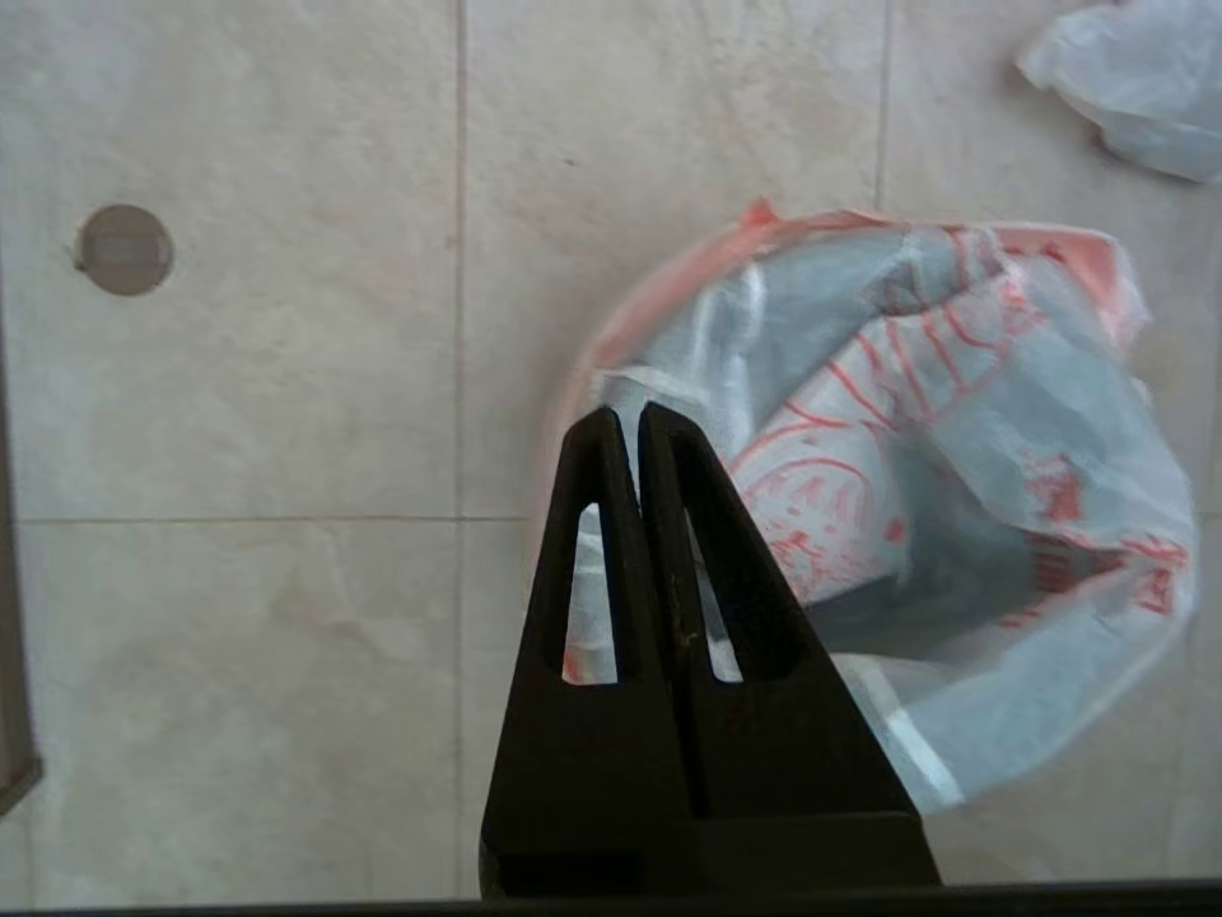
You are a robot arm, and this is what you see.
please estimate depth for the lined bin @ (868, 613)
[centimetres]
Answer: approx. 43.4cm
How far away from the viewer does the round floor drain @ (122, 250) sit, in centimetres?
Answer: approx. 55.9cm
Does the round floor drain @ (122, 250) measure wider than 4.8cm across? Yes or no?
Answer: yes
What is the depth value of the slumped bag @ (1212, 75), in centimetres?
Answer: approx. 55.2cm
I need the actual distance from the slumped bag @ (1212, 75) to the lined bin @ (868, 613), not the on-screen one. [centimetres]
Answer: approx. 45.2cm
